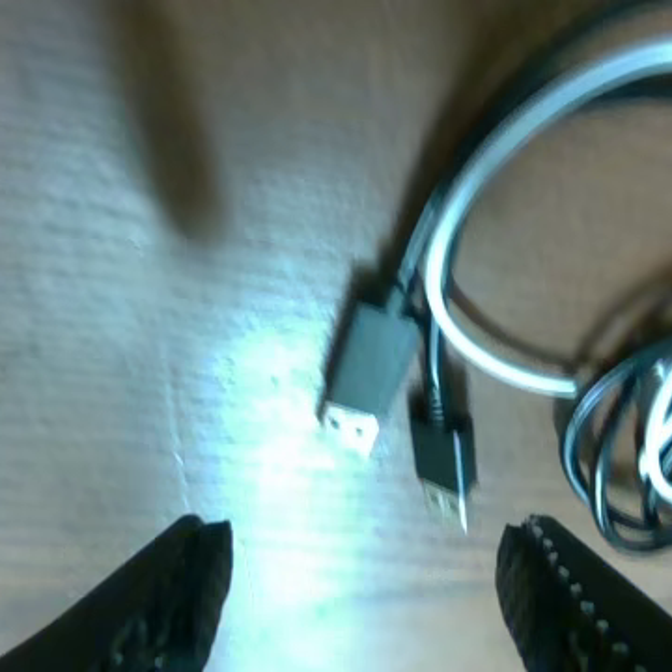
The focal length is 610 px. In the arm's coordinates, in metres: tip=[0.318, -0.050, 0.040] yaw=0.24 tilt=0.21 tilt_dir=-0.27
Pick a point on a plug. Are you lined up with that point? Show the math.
Plug: pixel (378, 342)
Going straight down, the gripper lands at: (324, 366)
Offset right in the image ~ 0.012 m
Offset up in the image ~ 0.007 m
Image right, in the arm's axes = (cos(yaw), sin(yaw)) = (cos(0.24), sin(0.24)) = (0.971, 0.238)
Image up, in the arm's axes = (-sin(yaw), cos(yaw)) = (-0.238, 0.971)
Move = offset right * image right + offset up * image up = 0.012 * (0.971, 0.238) + 0.007 * (-0.238, 0.971) = (0.010, 0.010) m
Goal = tip + move = (0.318, -0.050) + (0.010, 0.010) = (0.328, -0.040) m
Distance to move = sqrt(0.010**2 + 0.010**2) = 0.014 m
Lined up (within 0.02 m)? 0.014 < 0.02, so yes
